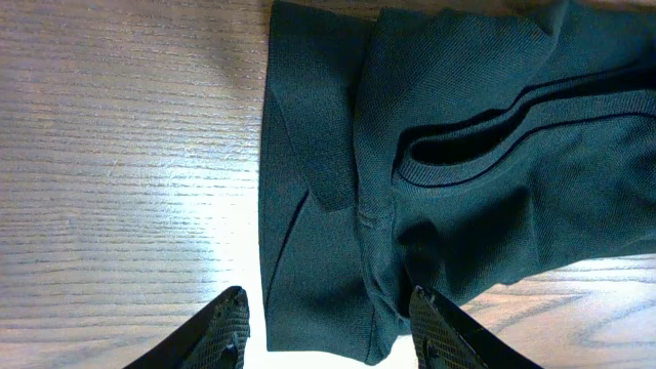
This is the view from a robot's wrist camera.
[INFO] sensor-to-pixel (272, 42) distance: 13.7 cm
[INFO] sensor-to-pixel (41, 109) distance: 14.0 cm
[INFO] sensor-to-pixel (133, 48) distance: 13.7 cm
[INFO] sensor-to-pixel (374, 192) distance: 15.5 cm
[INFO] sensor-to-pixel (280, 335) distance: 19.7 cm
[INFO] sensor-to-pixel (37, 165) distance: 14.7 cm
